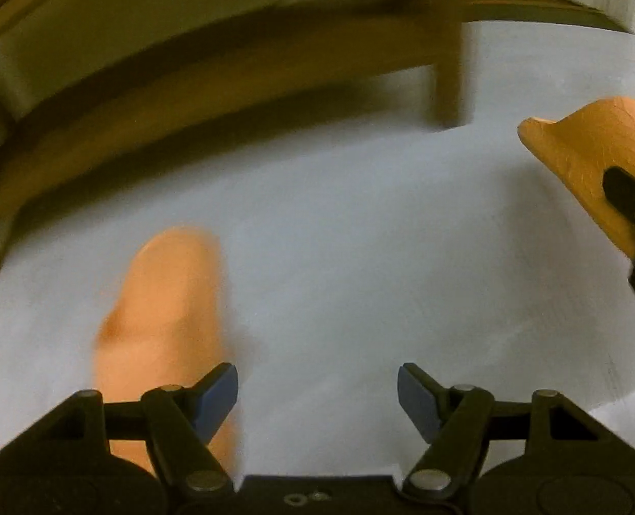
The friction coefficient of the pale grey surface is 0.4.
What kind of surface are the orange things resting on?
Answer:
A smooth, pale grey surface
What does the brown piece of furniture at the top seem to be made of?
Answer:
Wood
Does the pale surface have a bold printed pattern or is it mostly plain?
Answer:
Mostly plain, with faint smudges
depth of the spot at (x=204, y=86)
In cm, please. Tell me briefly.
Answer:
Approximately 33.3 centimetres.
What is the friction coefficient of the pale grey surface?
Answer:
0.4
